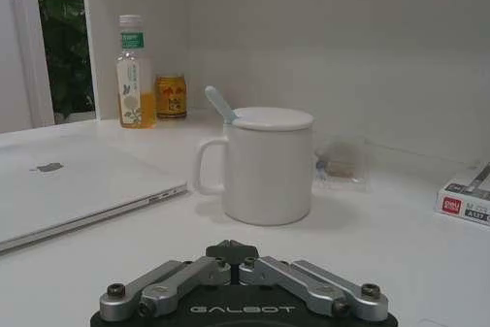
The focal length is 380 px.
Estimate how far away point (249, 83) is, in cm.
77.8
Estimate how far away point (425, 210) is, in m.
0.381
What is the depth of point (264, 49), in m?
0.728
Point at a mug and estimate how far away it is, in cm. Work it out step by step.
Location: (266, 190)
Opposite edges: (194, 166), (312, 166)
Apparent span = 312 - 194 = 118 px
True span: about 11.1 cm
Depth = focal length * true span / apparent span = 380 * 11.1 / 118 = 35.7 cm
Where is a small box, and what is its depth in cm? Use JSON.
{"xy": [481, 193], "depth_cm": 36.0}
